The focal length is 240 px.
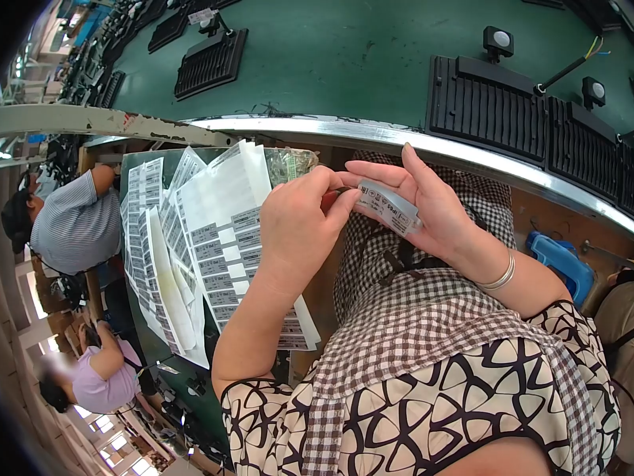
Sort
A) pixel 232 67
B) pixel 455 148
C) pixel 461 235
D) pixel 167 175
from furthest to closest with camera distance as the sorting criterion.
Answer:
pixel 167 175 > pixel 232 67 > pixel 455 148 > pixel 461 235

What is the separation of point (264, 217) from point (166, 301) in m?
0.371

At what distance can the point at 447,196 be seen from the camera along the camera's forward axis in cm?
20.0

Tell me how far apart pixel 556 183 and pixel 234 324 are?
1.530ft

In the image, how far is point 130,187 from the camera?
0.483 m

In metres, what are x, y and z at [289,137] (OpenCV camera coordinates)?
(-0.057, -0.199, 0.455)

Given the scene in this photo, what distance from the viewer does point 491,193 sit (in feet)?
1.484

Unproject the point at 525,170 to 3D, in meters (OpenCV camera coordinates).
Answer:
(0.275, -0.092, 0.225)

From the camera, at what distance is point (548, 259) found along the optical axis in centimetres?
59.9

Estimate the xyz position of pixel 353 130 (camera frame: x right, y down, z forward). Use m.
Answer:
(0.047, -0.145, 0.304)

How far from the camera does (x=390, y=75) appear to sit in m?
0.275

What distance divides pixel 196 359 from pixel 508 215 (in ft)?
2.497

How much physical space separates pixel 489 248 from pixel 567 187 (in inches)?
7.87

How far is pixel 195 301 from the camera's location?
42.6 cm

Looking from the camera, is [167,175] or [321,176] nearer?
[321,176]

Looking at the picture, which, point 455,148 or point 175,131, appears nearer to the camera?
point 455,148

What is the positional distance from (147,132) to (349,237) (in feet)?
1.361

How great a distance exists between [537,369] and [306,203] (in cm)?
23.7

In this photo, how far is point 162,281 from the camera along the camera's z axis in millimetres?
438

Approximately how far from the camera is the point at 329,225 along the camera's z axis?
8.86 inches

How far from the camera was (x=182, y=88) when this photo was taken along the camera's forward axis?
39.2 centimetres

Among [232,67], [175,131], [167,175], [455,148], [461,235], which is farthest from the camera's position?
[167,175]

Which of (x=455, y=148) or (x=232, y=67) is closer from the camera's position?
(x=455, y=148)
